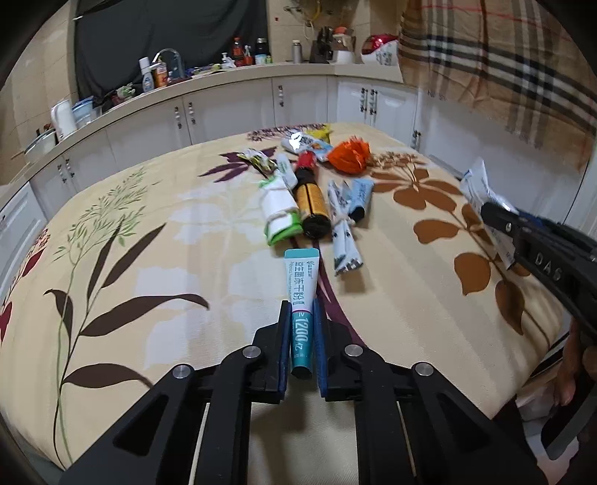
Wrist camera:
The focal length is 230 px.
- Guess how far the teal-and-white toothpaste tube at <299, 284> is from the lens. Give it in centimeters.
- About 13.3 cm.
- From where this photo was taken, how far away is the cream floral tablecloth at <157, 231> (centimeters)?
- About 19.8 cm.
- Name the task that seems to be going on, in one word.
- Sorting
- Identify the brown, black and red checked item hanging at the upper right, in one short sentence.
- It is a plaid cloth with a fringed edge.
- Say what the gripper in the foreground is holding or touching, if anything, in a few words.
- a teal-and-white tube
